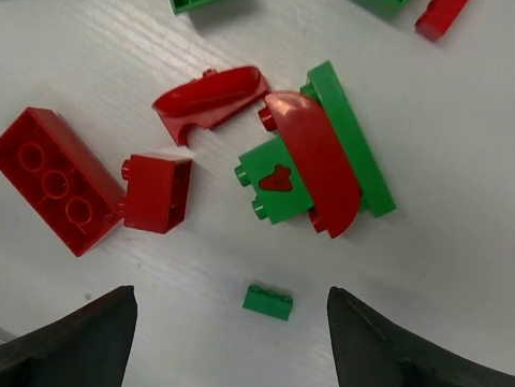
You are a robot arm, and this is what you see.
<question>If the small red brick at (157, 192) were moved slightly leftward in the frame, would it get farther from the long red brick at (55, 181) in the image? Answer in JSON.</question>
<answer>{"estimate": "no"}</answer>
<question>If the photo were cut vertically halfway between the small red brick at (157, 192) and the long red brick at (55, 181), would the long red brick at (55, 181) be on the right or left piece? Answer in JSON.</question>
<answer>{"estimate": "left"}</answer>
